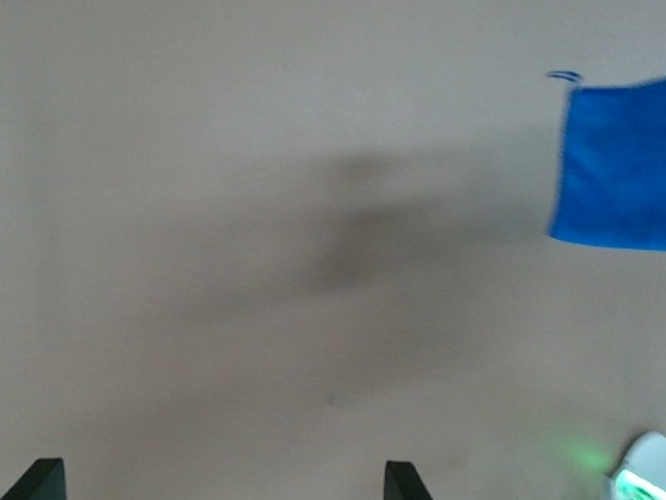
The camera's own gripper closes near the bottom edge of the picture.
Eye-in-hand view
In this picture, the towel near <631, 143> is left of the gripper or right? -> Pretty sure it's right.
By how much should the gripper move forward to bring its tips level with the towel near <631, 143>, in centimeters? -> 28.3 cm in the pointing direction.
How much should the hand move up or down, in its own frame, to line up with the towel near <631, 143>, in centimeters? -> It's 15.6 cm up.
